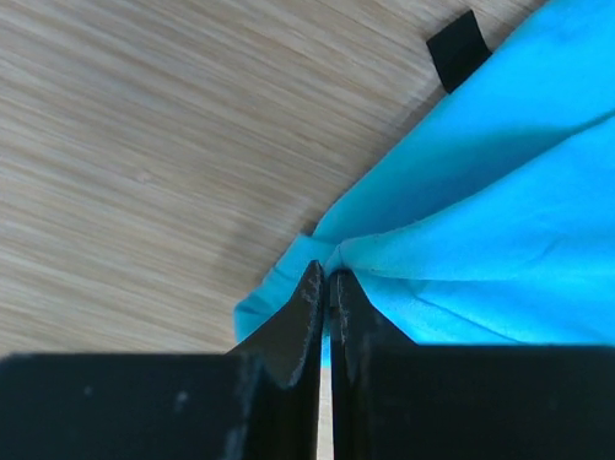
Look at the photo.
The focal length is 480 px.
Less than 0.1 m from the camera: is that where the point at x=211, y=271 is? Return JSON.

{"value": false}

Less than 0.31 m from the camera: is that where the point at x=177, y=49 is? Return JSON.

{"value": true}

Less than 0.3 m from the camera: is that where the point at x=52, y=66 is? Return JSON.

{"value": true}

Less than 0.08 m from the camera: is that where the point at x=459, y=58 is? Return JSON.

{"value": false}

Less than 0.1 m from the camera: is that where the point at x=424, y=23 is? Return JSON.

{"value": false}

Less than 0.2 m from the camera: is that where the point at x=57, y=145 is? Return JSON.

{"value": true}

